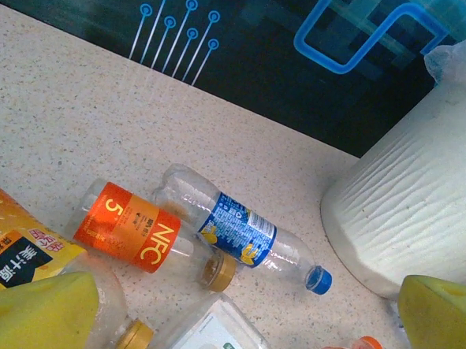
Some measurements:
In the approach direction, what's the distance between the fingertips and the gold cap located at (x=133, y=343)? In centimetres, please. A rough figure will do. Roughly 7 centimetres.
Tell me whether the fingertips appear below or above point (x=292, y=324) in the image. Above.
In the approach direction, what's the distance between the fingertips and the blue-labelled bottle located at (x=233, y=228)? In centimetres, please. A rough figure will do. Roughly 20 centimetres.
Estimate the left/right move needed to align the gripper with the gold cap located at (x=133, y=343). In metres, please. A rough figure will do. 0.08 metres left.
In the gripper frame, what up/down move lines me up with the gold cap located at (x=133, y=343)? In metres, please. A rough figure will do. 0.13 metres down.
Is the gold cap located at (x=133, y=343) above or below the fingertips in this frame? Below.
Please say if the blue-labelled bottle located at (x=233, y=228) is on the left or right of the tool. Left.
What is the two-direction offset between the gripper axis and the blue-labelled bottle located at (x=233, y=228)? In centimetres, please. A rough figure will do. 2 centimetres left, then 12 centimetres down.
